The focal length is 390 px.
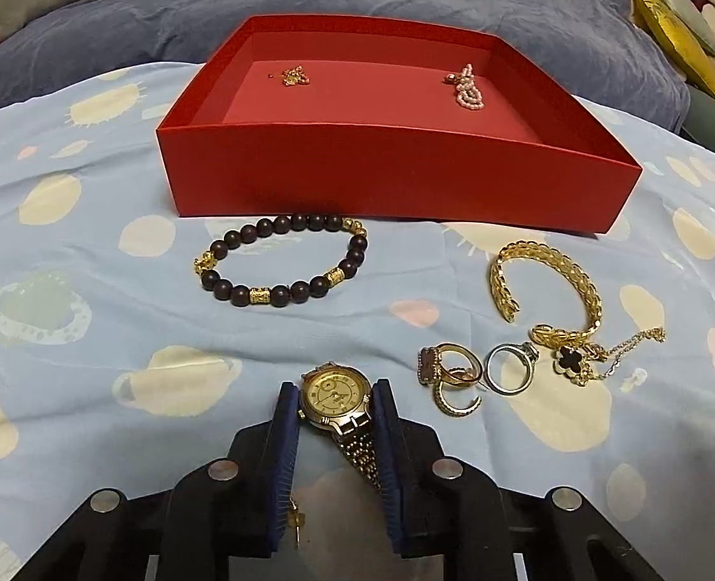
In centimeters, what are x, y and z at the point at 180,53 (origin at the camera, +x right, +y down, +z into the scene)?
(-34.1, -47.1, 62.0)

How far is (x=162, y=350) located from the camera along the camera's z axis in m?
0.129

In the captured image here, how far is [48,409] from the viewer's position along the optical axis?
10.6 cm

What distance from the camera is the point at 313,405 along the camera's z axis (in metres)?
0.119

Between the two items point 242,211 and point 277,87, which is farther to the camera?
point 277,87

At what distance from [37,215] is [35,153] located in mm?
96

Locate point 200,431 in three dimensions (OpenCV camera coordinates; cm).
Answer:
(-5.0, 4.5, 11.4)

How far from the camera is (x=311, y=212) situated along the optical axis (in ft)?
0.593

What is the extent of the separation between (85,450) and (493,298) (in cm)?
16.9

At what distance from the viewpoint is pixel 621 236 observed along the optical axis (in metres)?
0.210

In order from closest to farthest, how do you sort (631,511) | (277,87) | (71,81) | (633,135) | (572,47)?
(631,511) → (277,87) → (633,135) → (71,81) → (572,47)

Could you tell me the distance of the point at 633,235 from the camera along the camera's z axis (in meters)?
0.214

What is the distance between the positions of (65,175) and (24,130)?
0.136m

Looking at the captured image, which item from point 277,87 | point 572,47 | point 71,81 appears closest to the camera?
point 277,87

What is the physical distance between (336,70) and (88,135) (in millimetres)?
214

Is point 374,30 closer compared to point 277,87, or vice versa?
point 277,87

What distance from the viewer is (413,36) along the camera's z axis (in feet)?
1.024

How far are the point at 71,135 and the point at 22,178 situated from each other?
5.7 cm

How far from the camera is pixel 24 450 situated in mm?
94

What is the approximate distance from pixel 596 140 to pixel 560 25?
0.885 m

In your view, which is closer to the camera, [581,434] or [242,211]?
[581,434]

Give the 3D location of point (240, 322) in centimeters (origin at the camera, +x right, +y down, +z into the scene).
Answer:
(-4.3, 1.2, 14.2)

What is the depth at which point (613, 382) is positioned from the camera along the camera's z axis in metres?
0.142
